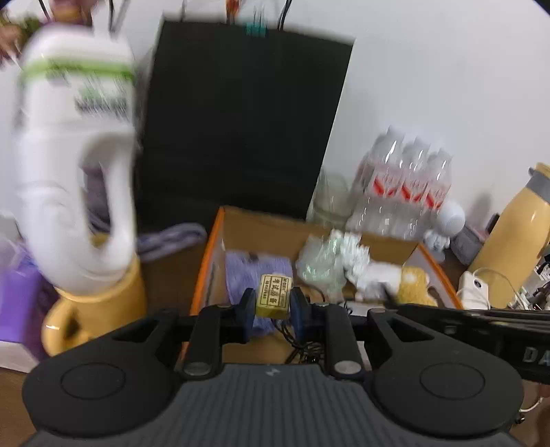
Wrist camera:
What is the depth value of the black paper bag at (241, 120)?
0.305 m.

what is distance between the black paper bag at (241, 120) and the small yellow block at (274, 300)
0.248 m.

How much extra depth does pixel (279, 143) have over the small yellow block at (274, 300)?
0.184 m.

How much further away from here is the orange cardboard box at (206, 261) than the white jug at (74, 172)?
0.115 m.

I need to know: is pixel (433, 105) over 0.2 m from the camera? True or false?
True.

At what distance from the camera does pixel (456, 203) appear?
0.455 m.

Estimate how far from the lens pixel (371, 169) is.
0.420 m.

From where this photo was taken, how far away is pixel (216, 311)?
0.095 m.

